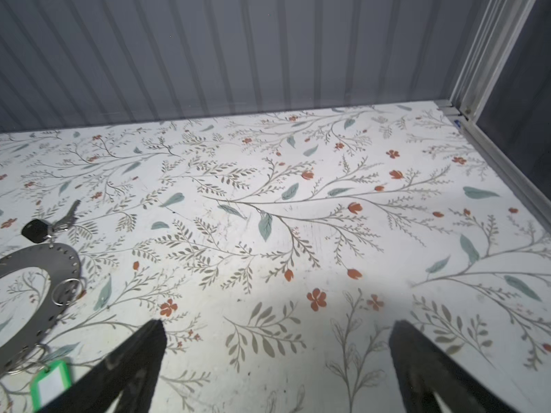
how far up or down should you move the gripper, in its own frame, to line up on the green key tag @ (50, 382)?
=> 0.102 metres down
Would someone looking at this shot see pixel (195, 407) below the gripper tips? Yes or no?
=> yes
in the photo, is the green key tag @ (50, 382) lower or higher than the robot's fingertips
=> lower
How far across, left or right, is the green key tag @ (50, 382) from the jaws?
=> 0.167 metres left
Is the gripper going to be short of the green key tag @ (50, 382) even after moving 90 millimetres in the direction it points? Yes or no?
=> no
